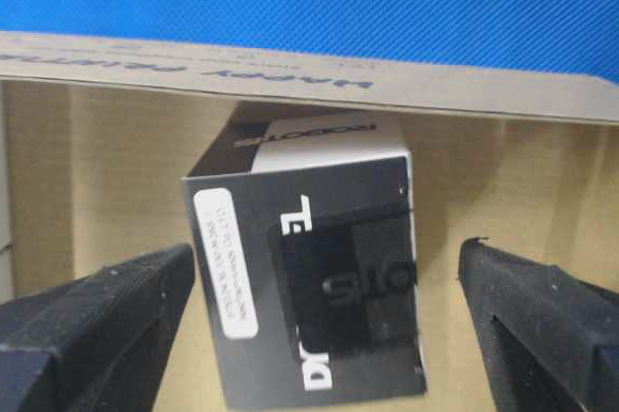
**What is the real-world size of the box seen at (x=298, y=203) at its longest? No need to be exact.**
It's about 0.07 m long.

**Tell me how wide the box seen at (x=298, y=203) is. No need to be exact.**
Roughly 0.05 m.

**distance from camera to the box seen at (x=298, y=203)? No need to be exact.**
It's 0.15 m away.

